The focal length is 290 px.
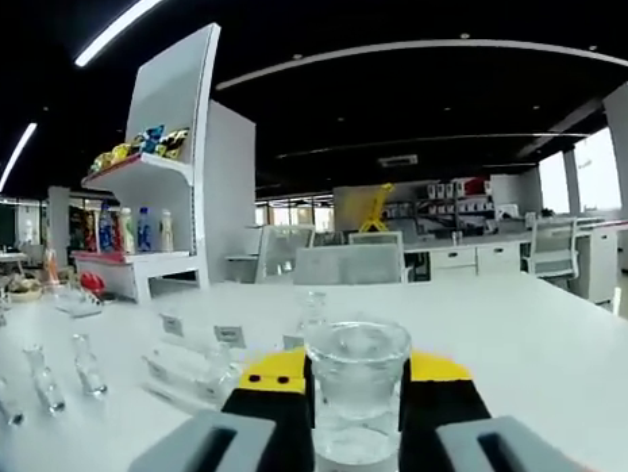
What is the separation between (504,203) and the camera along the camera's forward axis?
177.96 inches

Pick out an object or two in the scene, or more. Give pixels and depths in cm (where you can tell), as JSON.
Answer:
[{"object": "rack", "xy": [201, 364], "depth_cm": 34.0}, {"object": "white table", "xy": [590, 388]}, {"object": "small clear glass reagent bottle", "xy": [354, 422]}]

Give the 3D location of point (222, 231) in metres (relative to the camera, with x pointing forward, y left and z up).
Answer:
(3.161, 1.058, 0.034)

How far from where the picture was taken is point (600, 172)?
2.721 meters

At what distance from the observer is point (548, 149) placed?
3886 mm

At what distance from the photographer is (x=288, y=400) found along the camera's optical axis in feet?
0.245

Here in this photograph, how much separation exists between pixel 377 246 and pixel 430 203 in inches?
173.55

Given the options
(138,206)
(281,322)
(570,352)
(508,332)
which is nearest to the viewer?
(570,352)

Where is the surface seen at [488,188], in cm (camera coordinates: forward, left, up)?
(462.7, -328.0, 86.9)

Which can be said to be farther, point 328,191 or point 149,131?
point 328,191

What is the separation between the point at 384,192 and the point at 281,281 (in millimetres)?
1395

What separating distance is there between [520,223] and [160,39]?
5.456 metres

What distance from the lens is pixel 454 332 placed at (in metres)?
0.513

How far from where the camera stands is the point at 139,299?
0.882m

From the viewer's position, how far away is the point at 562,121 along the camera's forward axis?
321.1 cm

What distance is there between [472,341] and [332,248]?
0.834m

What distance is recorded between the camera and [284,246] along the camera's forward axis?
5.477ft

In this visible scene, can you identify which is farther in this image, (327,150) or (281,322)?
(327,150)
